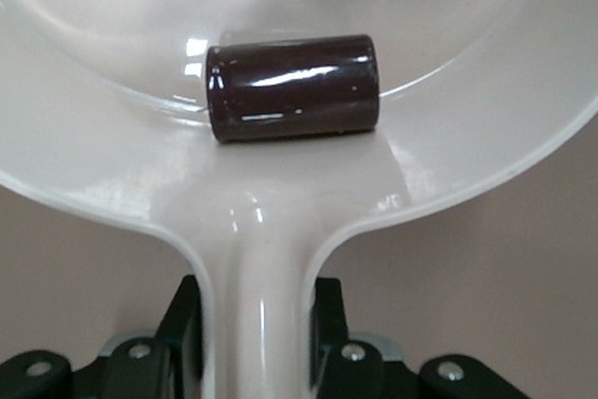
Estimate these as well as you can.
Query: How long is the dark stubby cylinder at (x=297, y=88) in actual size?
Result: approximately 4.9 centimetres
